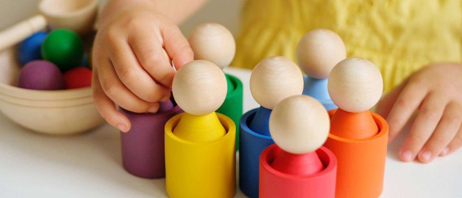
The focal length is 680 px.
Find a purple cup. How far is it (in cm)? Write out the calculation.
Position in the image: (147, 141)
Opposite edges: (136, 176), (161, 102)
Size in the image = √((161 − 136)² + (176 − 102)²) = 78 px
Physical size ≈ 4.5 cm
Distance from the camera = focal length × physical size / size in the image = 680 × 4.5 / 78 = 39.2 cm
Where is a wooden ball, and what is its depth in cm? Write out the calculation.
Position in the image: (299, 124)
Opposite edges: (269, 125), (329, 122)
Size in the image = √((329 − 269)² + (125 − 122)²) = 60 px
Physical size ≈ 2.9 cm
Distance from the camera = focal length × physical size / size in the image = 680 × 2.9 / 60 = 32.9 cm
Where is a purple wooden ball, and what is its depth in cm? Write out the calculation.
Position in the image: (40, 76)
Opposite edges: (19, 74), (63, 79)
Size in the image = √((63 − 19)² + (79 − 74)²) = 44 px
Physical size ≈ 2.9 cm
Distance from the camera = focal length × physical size / size in the image = 680 × 2.9 / 44 = 44.8 cm
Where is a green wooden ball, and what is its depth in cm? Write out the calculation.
Position in the image: (63, 48)
Opposite edges: (45, 38), (80, 59)
Size in the image = √((80 − 45)² + (59 − 38)²) = 41 px
Physical size ≈ 2.9 cm
Distance from the camera = focal length × physical size / size in the image = 680 × 2.9 / 41 = 48.1 cm
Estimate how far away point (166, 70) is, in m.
0.378
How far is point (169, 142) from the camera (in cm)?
36.5
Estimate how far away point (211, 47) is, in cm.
41.1
